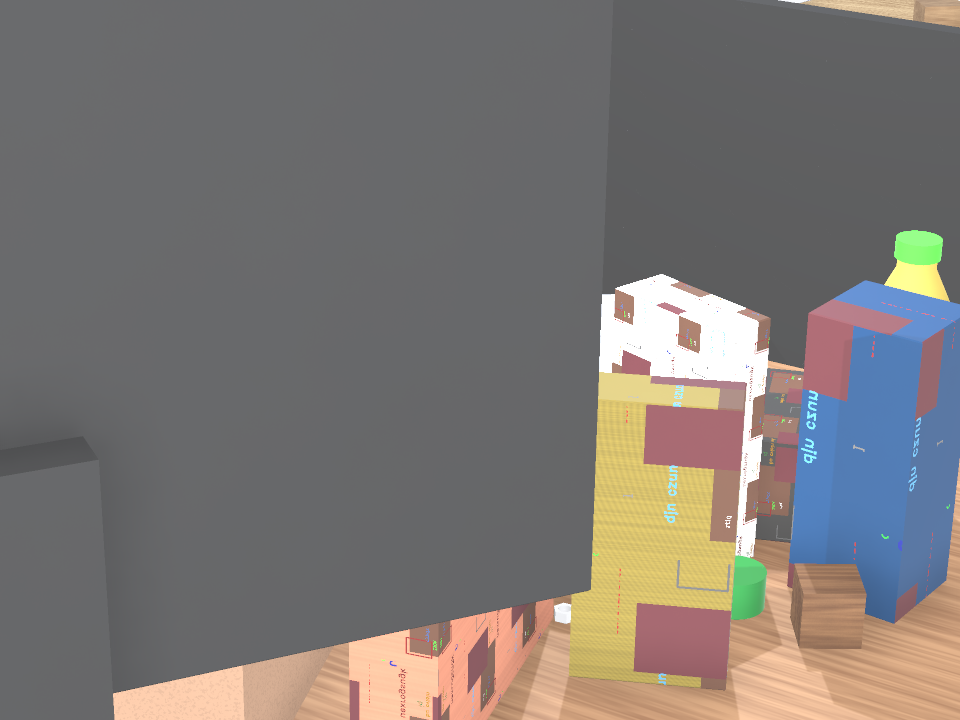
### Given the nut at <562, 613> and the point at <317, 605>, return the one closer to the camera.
point at <317, 605>

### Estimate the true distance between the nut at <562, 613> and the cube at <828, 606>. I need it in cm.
16.2

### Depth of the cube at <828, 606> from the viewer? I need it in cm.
131.0

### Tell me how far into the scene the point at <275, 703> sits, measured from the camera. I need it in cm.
120.1

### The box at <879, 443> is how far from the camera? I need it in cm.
131.5

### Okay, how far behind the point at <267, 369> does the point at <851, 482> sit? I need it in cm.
38.1

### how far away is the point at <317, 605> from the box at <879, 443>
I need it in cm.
44.2

